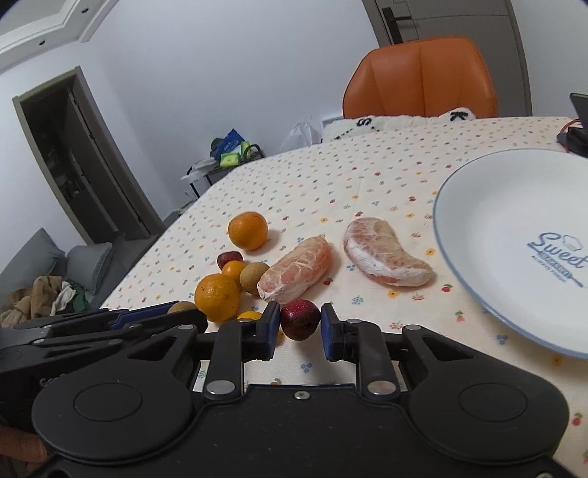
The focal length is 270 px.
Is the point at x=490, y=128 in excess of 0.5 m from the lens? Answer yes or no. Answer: No
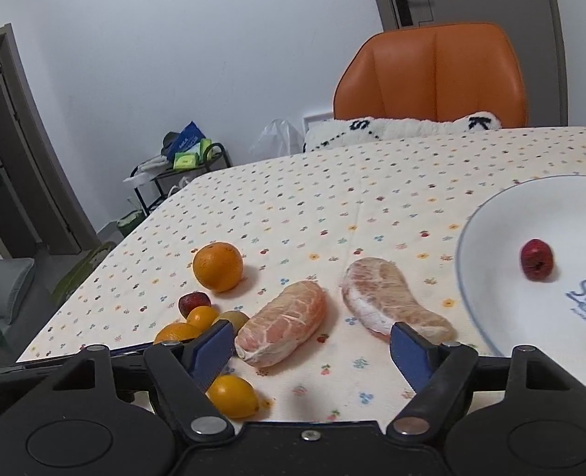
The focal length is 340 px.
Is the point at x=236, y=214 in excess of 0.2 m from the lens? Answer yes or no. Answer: Yes
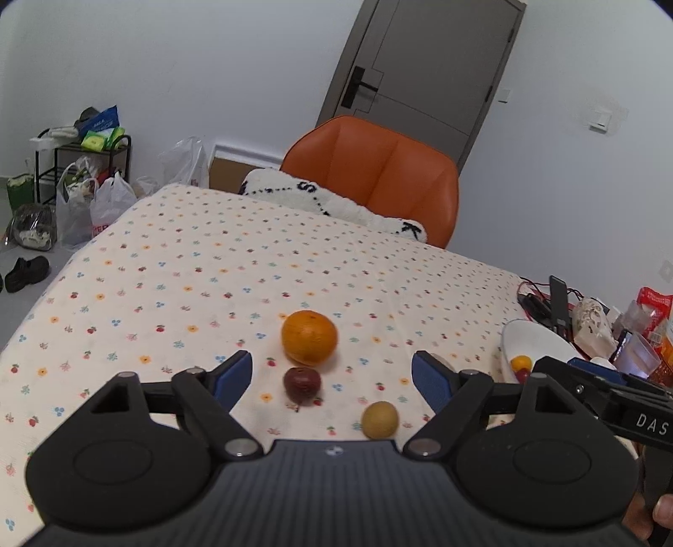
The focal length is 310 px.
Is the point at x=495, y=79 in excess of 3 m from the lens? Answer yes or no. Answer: No
